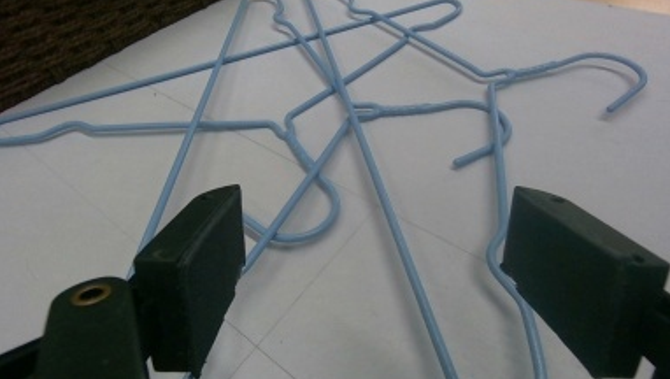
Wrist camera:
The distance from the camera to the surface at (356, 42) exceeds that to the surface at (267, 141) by 7.2 centimeters.
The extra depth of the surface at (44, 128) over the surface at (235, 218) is 17.6 centimeters.
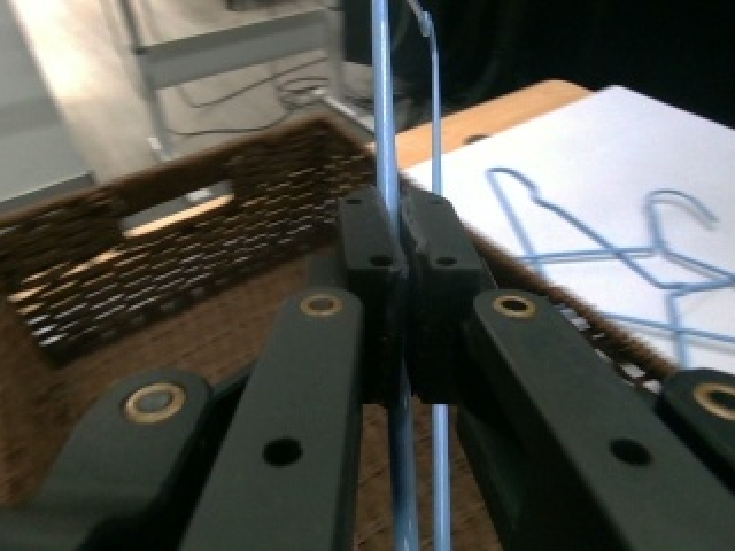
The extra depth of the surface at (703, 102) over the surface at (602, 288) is 72.8 centimeters.
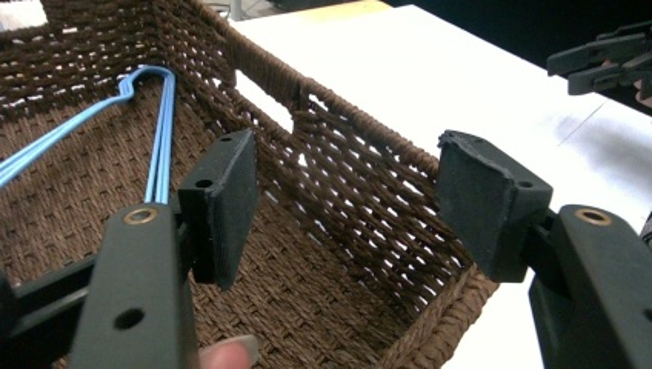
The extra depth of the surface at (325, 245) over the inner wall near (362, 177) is 5.0 centimeters.
